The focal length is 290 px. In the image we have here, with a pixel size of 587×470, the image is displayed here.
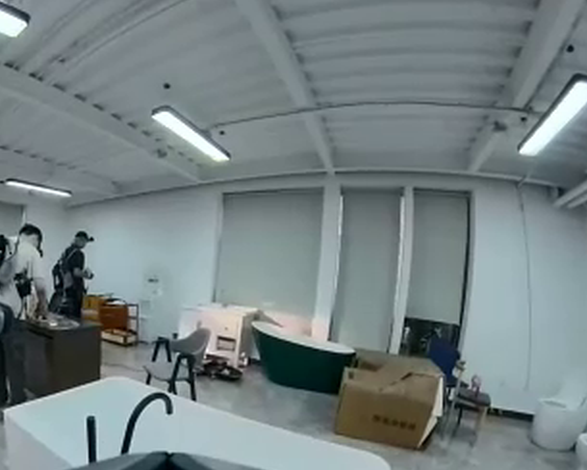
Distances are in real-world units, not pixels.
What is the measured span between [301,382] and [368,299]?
5.004 ft

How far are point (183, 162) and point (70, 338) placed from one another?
123.32 inches

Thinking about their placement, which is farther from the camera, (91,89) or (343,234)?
(343,234)

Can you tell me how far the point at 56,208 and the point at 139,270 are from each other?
8.451 feet

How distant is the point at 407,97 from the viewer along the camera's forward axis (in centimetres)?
288.4

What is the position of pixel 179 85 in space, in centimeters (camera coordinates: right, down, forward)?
(-94.4, -145.7, 259.0)

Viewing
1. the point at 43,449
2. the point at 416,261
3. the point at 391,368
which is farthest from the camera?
the point at 416,261

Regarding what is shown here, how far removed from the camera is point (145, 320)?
4.599 m

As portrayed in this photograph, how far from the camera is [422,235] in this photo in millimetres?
4197

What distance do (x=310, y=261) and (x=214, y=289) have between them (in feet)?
5.245

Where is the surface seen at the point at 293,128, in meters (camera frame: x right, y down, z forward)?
(0.042, -1.232, 3.553)

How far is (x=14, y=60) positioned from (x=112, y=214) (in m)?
4.049

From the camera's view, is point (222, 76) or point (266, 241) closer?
point (222, 76)

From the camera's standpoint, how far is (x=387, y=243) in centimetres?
433.0

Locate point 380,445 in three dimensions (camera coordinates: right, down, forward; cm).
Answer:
(88.7, 170.1, 221.2)

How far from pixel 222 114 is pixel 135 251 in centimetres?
324.6

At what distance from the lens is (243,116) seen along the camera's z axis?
3.266 m

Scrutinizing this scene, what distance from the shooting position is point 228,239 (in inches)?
186.48

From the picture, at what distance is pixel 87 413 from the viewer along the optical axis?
901mm

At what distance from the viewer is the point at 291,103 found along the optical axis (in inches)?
120.00

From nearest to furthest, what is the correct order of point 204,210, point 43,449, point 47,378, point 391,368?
1. point 43,449
2. point 47,378
3. point 391,368
4. point 204,210

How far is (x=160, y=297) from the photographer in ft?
15.477

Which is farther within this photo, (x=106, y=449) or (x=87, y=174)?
(x=87, y=174)
